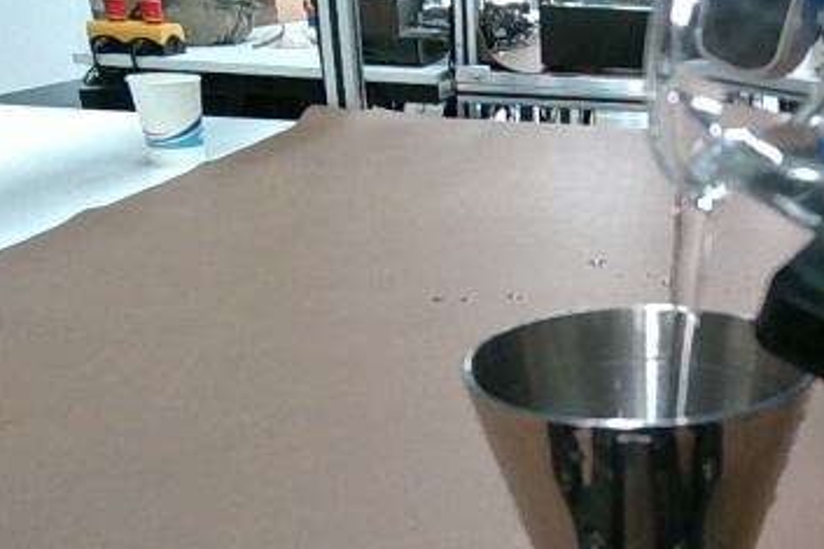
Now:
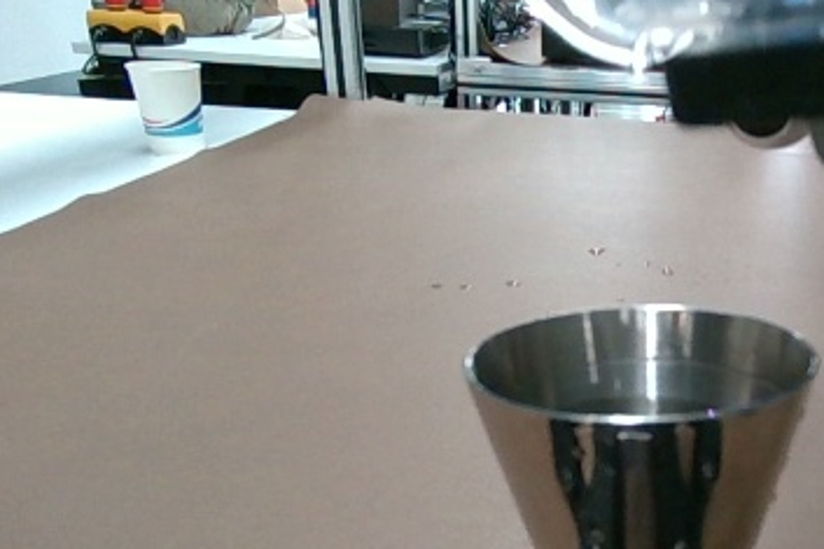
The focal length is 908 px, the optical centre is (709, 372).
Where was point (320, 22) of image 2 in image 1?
[320, 31]
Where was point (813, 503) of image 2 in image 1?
[814, 517]
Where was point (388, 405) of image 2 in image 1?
[391, 420]
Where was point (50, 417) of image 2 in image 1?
[54, 434]
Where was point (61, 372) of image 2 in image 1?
[65, 389]
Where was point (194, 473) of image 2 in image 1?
[198, 490]
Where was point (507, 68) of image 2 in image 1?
[506, 76]
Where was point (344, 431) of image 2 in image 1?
[347, 447]
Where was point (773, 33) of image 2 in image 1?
moved
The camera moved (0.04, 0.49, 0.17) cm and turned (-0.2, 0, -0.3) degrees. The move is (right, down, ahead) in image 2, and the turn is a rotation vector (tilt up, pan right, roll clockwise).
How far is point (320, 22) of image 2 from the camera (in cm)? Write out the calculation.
Match in image 1: (320, 31)
Lens distortion: small
Without the rotation = (320, 31) rotated by (0.2, 0, 0.3) degrees = (321, 25)
Shift in y = 25 - 22 = 3 px, too small to triangulate
Estimated depth ≈ 113.5 cm
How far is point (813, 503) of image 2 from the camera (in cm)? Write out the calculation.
Match in image 1: (814, 517)
Lens distortion: small
Without the rotation = (814, 517) rotated by (0.2, 0, 0.3) degrees = (813, 514)
Shift in y = 514 - 503 = 11 px
Pixels from centre = 514 - 372 = 142 px
Depth = (focal length * move down - pixels from centre * move ahead) / shift = (908 * 0.49 - 142 * 0.17) / 11 = (444.92 - 24.14) / 11 = 420.78 / 11 = 38.3 cm
